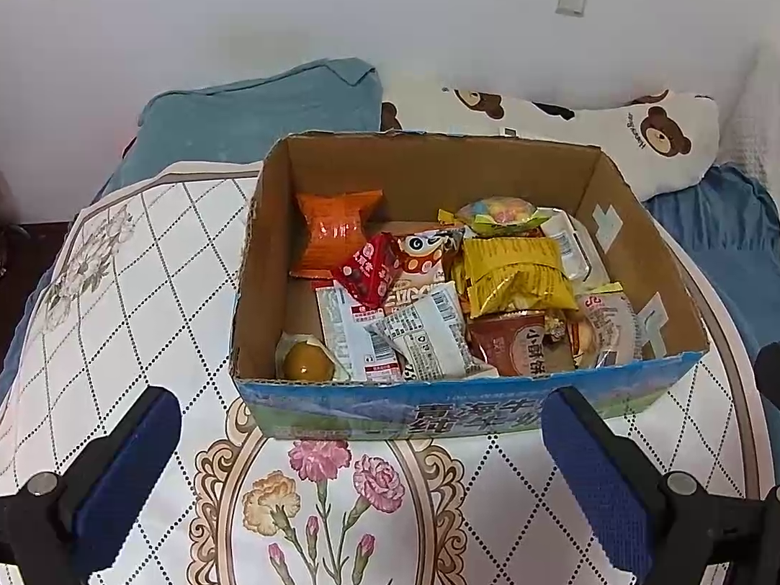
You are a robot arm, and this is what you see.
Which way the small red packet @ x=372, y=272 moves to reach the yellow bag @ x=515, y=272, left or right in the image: right.
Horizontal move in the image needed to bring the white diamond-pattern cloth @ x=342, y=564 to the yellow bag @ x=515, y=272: right.
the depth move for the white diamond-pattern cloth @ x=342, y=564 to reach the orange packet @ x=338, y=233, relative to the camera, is farther
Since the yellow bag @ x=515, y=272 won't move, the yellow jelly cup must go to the right in the image to meet it.
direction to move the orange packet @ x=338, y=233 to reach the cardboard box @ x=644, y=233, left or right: right
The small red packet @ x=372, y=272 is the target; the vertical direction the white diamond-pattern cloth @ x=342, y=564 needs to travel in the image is up.
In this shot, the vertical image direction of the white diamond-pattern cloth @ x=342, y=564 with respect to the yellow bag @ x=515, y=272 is down.
